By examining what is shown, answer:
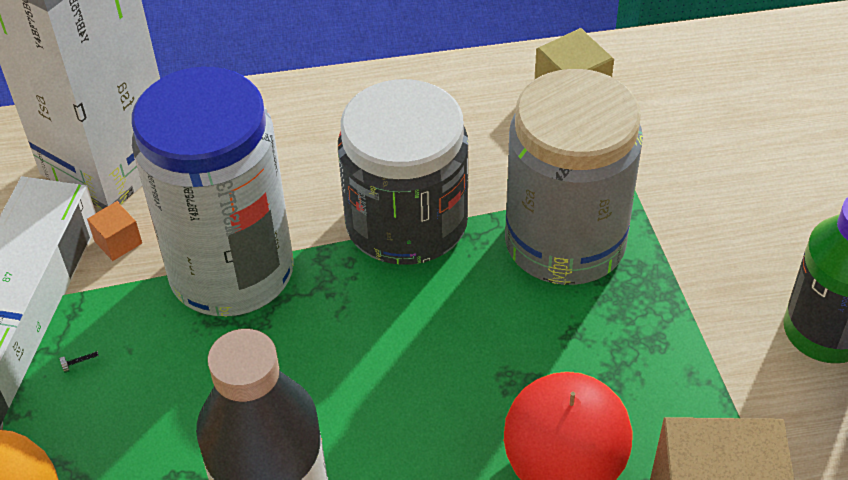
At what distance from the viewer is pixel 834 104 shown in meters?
0.928

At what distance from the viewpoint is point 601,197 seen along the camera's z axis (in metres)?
0.758

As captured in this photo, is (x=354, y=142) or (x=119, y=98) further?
(x=119, y=98)

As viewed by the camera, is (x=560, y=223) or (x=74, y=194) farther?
(x=74, y=194)

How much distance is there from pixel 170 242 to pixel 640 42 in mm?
403

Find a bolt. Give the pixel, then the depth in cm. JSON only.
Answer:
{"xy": [76, 360], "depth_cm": 78.8}

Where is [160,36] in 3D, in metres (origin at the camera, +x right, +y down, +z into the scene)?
(-0.488, -0.377, 2.411)

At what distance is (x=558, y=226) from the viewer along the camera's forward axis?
77.6cm

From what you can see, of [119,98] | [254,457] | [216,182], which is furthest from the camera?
[119,98]

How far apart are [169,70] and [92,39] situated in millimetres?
1601

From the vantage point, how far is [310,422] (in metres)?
0.609

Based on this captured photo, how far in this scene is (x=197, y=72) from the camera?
0.746m

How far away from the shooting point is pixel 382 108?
794 mm

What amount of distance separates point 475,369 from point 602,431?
11.9 centimetres

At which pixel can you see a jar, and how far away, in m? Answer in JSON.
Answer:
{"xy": [404, 171], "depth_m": 0.769}

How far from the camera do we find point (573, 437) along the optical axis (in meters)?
0.683

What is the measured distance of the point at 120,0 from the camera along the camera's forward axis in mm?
788

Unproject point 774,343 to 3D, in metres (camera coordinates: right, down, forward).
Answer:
(0.214, 0.063, 0.796)

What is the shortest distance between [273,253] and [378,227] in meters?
0.068
